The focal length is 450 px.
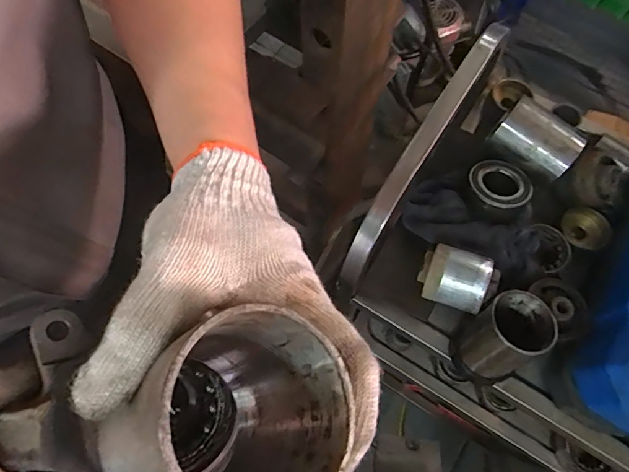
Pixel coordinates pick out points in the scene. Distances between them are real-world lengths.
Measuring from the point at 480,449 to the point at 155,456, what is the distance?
1.00m

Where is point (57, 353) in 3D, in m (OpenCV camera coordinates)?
(-0.151, 0.069, 0.263)

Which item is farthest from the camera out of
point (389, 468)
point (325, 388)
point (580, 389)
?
point (389, 468)

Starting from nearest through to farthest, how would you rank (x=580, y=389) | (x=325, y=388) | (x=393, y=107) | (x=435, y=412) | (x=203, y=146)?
1. (x=325, y=388)
2. (x=203, y=146)
3. (x=580, y=389)
4. (x=435, y=412)
5. (x=393, y=107)

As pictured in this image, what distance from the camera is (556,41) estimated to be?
1390 millimetres

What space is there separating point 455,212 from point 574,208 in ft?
0.56

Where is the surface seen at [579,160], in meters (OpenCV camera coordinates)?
(0.337, -0.097, 0.570)

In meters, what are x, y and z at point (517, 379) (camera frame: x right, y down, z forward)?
(0.256, 0.180, 0.562)

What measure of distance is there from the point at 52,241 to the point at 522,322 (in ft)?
1.57

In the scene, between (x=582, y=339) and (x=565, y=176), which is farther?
(x=565, y=176)

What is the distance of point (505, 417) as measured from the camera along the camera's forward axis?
80.2 cm

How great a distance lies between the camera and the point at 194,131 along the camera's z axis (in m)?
0.23

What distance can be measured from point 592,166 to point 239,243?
0.55m

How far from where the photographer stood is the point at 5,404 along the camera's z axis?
25.1cm

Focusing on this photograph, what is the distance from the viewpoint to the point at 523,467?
36.91 inches

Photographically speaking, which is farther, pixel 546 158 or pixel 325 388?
pixel 546 158

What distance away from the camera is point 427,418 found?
3.468 ft

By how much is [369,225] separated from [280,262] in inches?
14.49

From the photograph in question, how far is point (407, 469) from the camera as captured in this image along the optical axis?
33.24 inches

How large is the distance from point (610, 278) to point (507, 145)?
0.20m

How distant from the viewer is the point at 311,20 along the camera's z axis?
44.4 centimetres

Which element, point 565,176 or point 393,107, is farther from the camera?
point 393,107

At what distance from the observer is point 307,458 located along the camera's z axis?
17.4 cm
